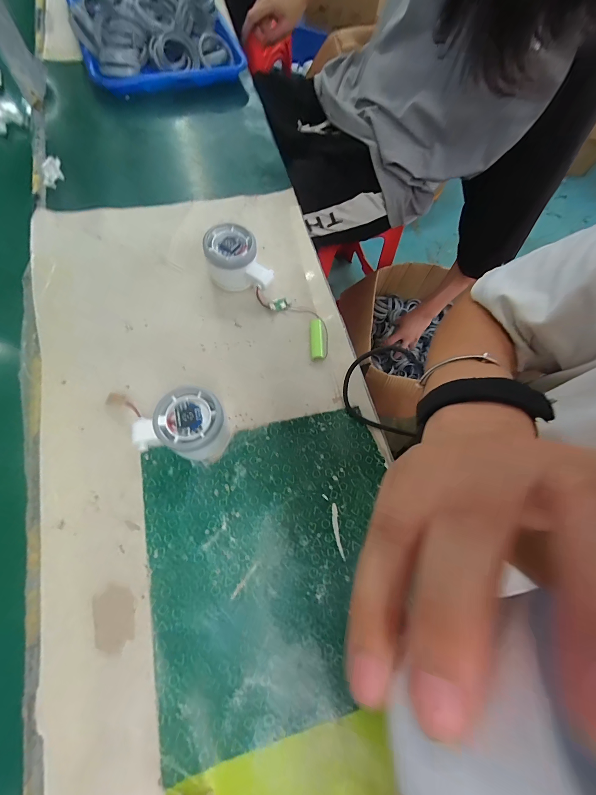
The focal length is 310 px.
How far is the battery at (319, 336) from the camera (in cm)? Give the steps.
Edge pixels: (316, 317), (318, 360)
Physical size ≈ 5.0 cm
Size in pixels = √((318 - 316)² + (360 - 317)²) = 43 px
Distance from the camera = focal length · physical size / size in pixels = 310 · 5.0 / 43 = 36.0 cm
